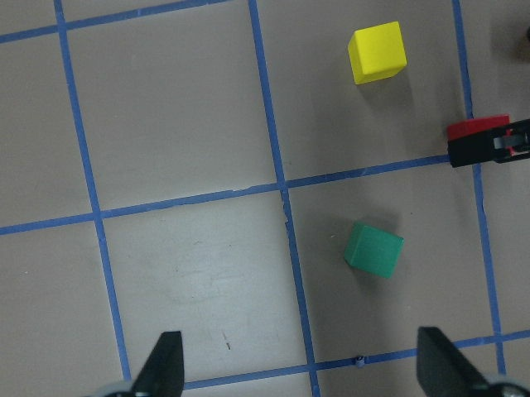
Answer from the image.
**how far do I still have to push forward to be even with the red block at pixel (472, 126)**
The red block at pixel (472, 126) is 28.0 centimeters ahead.

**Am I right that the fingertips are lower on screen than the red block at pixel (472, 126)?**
Yes.

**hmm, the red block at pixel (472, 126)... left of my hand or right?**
Right, as far as I can tell.

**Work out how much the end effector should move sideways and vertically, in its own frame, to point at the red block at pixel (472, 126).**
The alignment correction needed for the red block at pixel (472, 126) in gripper coordinates is 21.2 centimeters right and 10.9 centimeters up.

